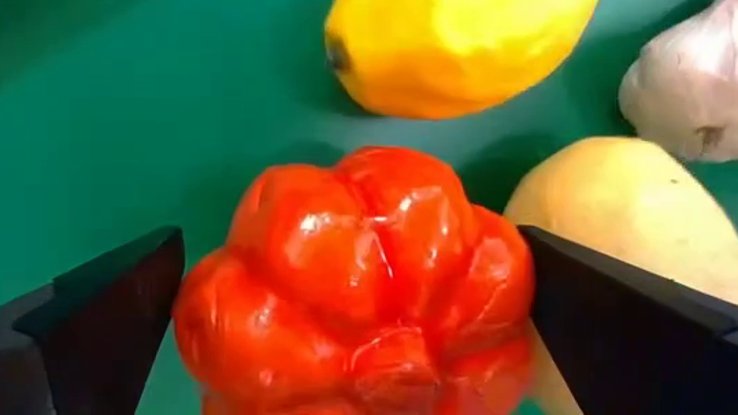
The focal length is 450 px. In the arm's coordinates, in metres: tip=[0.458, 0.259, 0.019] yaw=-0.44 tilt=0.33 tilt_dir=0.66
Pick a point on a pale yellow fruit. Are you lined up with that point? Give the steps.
Pale yellow fruit: at (618, 217)
Spot straight below the gripper: (353, 249)
Gap right in the picture ≈ 0.051 m
Gap up in the picture ≈ 0.011 m
Picture right, in the arm's axes = (cos(yaw), sin(yaw)) = (cos(-0.44), sin(-0.44)) = (0.905, -0.426)
Picture up, in the arm's axes = (-sin(yaw), cos(yaw)) = (0.426, 0.905)
Move = gap right * picture right + gap up * picture up = 0.051 * (0.905, -0.426) + 0.011 * (0.426, 0.905) = (0.051, -0.012) m
Goal = tip + move = (0.458, 0.259) + (0.051, -0.012) = (0.509, 0.247) m
Distance to move = sqrt(0.051^2 + (-0.012)^2) = 0.052 m
Lined up (within 0.02 m)? 0.052 >= 0.02, so no
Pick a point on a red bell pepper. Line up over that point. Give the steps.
Red bell pepper: at (352, 271)
Spot straight below the gripper: (353, 249)
Gap right in the picture ≈ -0.011 m
Gap up in the picture ≈ 0.007 m (measured in the arm's xy plane; from this camera angle, the point appears below the landing spot)
Picture right, in the arm's axes = (cos(yaw), sin(yaw)) = (cos(-0.44), sin(-0.44)) = (0.905, -0.426)
Picture up, in the arm's axes = (-sin(yaw), cos(yaw)) = (0.426, 0.905)
Move = gap right * picture right + gap up * picture up = -0.011 * (0.905, -0.426) + 0.007 * (0.426, 0.905) = (-0.007, 0.011) m
Goal = tip + move = (0.458, 0.259) + (-0.007, 0.011) = (0.451, 0.270) m
Distance to move = sqrt((-0.007)^2 + 0.011^2) = 0.013 m
Lined up before moving (within 0.02 m)? 0.013 < 0.02, so yes
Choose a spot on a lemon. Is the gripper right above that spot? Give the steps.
Lemon: at (467, 10)
Spot straight below the gripper: (353, 249)
Gap right in the picture ≈ 0.013 m
Gap up in the picture ≈ 0.050 m
Picture right, in the arm's axes = (cos(yaw), sin(yaw)) = (cos(-0.44), sin(-0.44)) = (0.905, -0.426)
Picture up, in the arm's axes = (-sin(yaw), cos(yaw)) = (0.426, 0.905)
Move = gap right * picture right + gap up * picture up = 0.013 * (0.905, -0.426) + 0.050 * (0.426, 0.905) = (0.033, 0.040) m
Goal = tip + move = (0.458, 0.259) + (0.033, 0.040) = (0.491, 0.299) m
Distance to move = sqrt(0.033^2 + 0.040^2) = 0.052 m
Lined up (within 0.02 m)? 0.052 >= 0.02, so no
